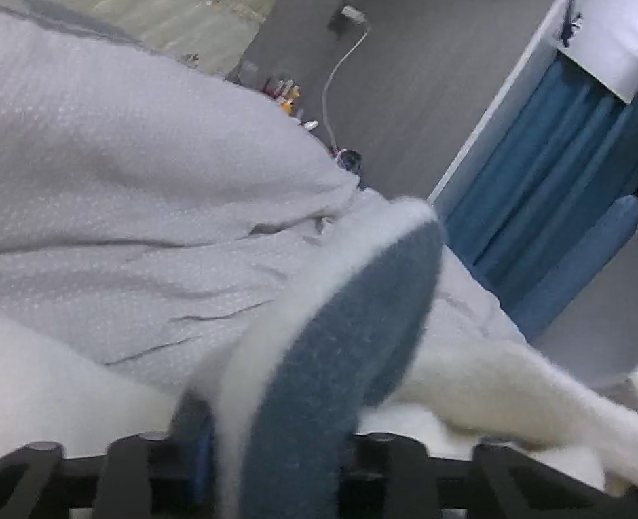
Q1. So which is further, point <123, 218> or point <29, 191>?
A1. point <123, 218>

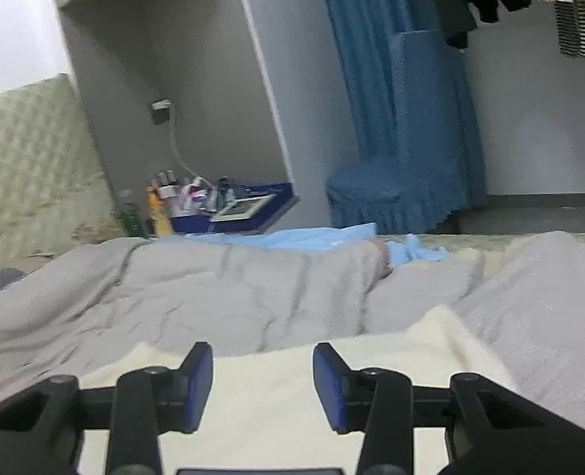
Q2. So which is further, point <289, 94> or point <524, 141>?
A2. point <524, 141>

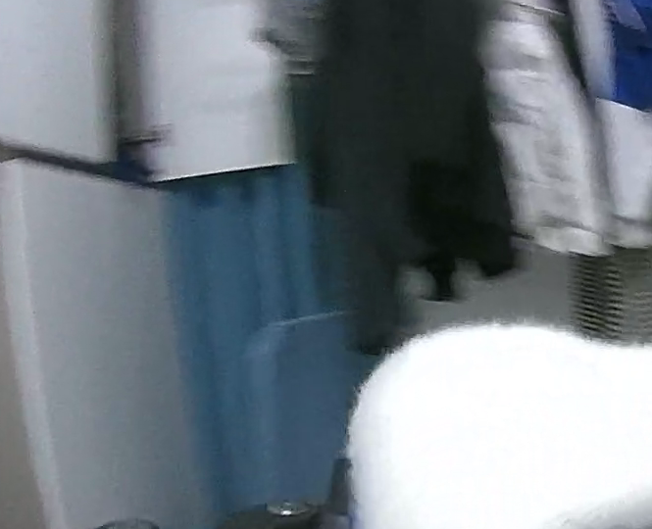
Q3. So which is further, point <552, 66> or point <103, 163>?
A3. point <103, 163>

